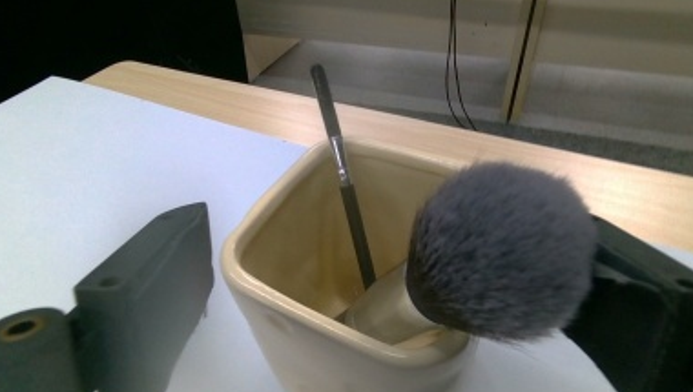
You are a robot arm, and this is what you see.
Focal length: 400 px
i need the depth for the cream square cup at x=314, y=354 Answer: about 4.7 inches
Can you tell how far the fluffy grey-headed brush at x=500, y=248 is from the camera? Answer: about 2.8 inches
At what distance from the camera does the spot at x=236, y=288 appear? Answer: about 4.8 inches
